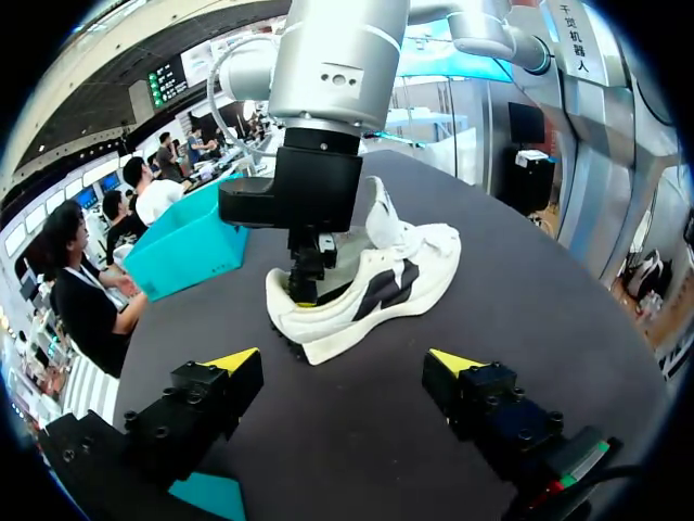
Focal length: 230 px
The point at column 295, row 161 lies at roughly 5.8 inches from the camera.
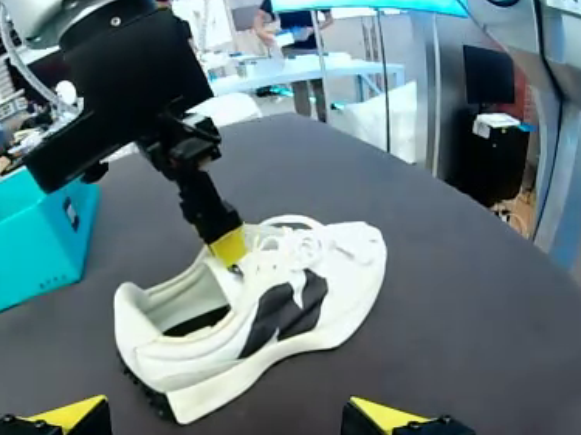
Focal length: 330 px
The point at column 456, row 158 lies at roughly 75.9 inches from the camera.
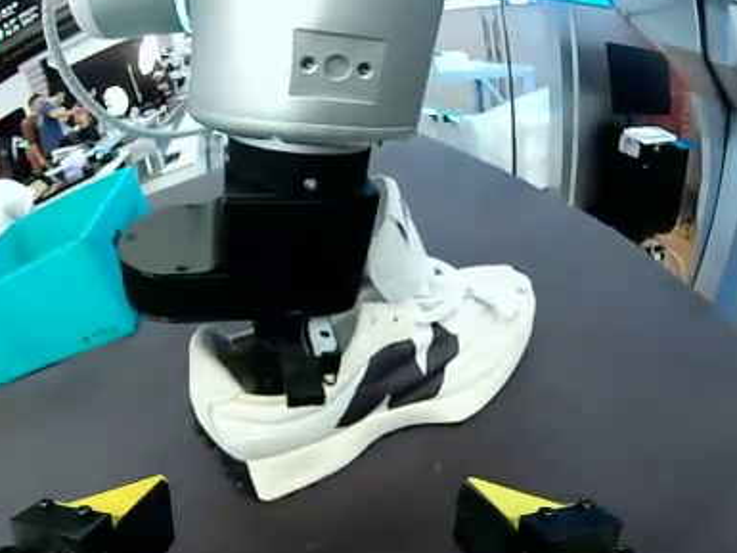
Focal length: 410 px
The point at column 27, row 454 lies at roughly 10.9 inches from the camera.
